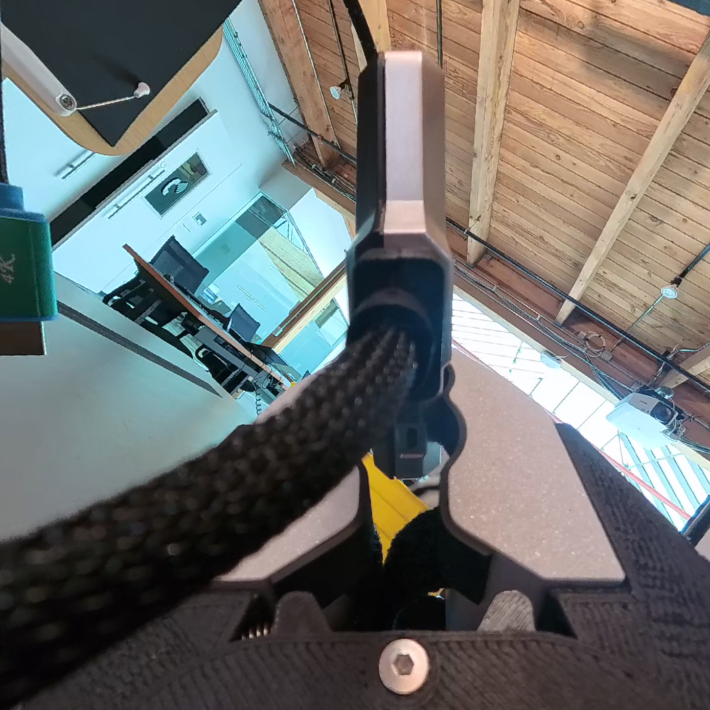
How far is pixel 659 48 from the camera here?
2.171 meters

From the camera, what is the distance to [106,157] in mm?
4683

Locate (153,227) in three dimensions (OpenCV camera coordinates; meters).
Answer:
(-2.253, -1.451, 5.295)

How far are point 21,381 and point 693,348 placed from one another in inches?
180.42

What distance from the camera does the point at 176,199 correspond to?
5.340m

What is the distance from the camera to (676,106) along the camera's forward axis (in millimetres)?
2042

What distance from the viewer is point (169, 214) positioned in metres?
5.392

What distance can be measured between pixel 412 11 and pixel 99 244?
12.549 feet

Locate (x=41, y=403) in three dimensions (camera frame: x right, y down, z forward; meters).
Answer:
(-0.187, 0.032, 0.280)

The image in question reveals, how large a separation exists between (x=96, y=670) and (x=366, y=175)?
0.313 feet

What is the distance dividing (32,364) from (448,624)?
0.330 metres

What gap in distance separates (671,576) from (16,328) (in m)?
0.157

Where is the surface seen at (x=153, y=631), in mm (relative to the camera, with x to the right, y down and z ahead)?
(-27, 38, 58)

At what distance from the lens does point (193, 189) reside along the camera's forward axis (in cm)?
544.4

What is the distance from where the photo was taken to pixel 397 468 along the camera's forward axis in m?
0.106

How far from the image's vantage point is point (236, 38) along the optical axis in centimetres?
444.4

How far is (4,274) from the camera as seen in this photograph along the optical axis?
4.68 inches

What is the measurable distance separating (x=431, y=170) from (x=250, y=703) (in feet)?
0.306
